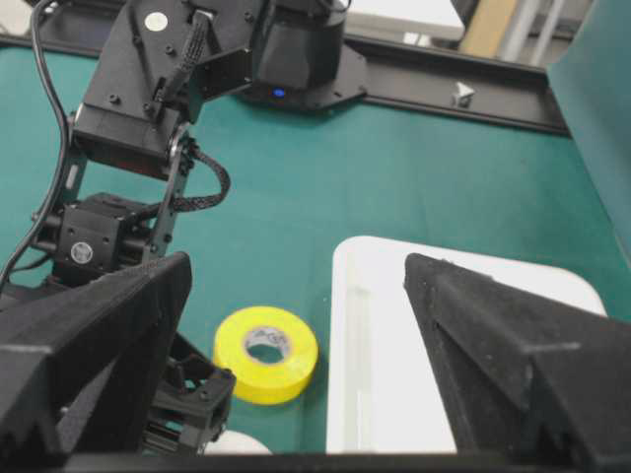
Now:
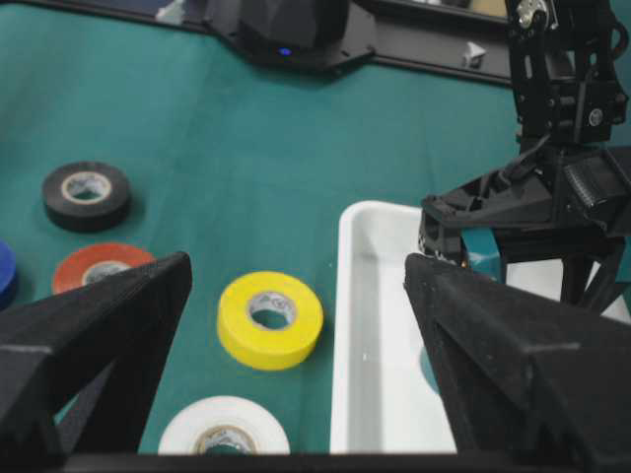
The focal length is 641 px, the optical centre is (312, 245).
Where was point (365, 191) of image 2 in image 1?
[358, 228]
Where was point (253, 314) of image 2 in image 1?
[249, 348]
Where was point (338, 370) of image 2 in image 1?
[332, 402]
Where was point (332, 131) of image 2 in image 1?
[326, 169]
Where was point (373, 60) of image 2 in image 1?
[365, 100]
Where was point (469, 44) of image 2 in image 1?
[458, 85]
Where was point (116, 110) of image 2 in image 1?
hidden
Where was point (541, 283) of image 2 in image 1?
hidden
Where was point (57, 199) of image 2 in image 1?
hidden
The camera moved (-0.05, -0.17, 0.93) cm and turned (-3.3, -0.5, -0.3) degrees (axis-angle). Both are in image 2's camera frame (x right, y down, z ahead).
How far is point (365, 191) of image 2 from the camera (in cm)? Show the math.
Same point in image 1: (358, 228)
Lens distortion: small
Corrected for the turn = (358, 228) rotated by (3.3, 0.5, 0.3) degrees = (364, 191)
Shift in x = 364 - 365 = -1 px, too small to triangulate
Depth by eye ~ 57.8 cm
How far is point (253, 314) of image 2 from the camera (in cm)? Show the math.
Same point in image 1: (249, 348)
Lens distortion: small
Corrected for the turn = (249, 348) rotated by (3.3, 0.5, 0.3) degrees = (255, 310)
Shift in y = 310 - 314 = -4 px, too small to triangulate
Depth by eye ~ 45.6 cm
